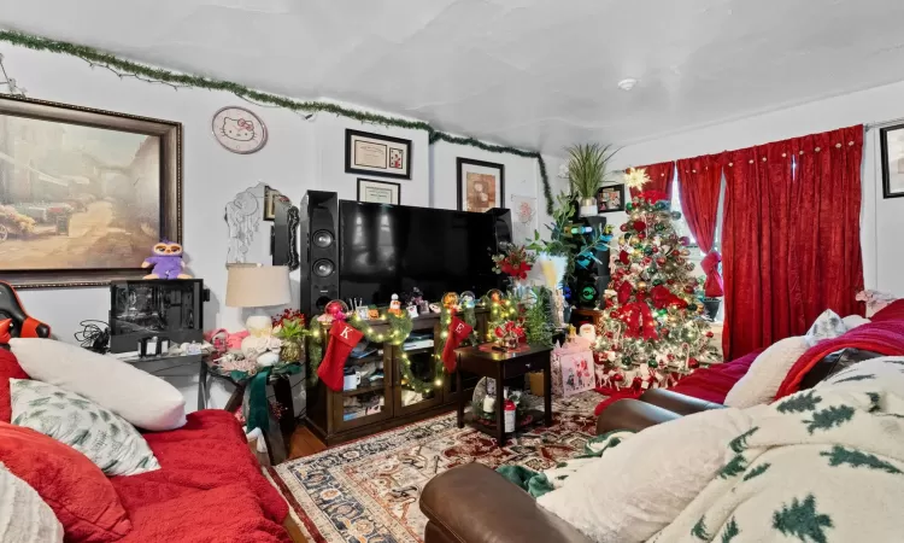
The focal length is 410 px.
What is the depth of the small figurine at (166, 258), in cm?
256.6
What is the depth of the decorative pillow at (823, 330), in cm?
245.7
